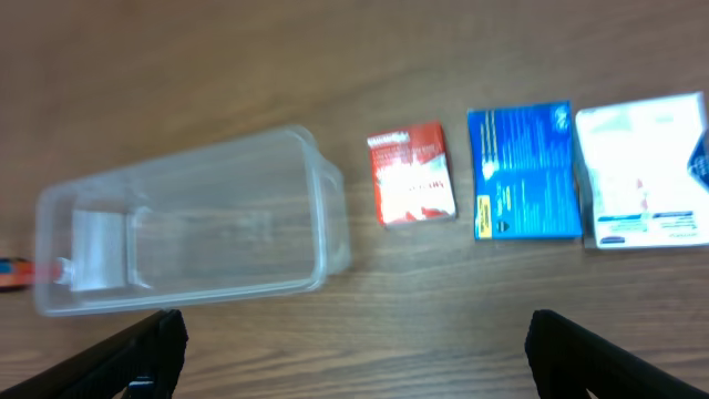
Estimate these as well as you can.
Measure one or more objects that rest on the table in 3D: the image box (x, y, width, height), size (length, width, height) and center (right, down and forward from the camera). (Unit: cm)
clear plastic container: [34, 126, 316, 190], [31.5, 15.1, 9.8], [-16.2, 3.2, 36.9] cm

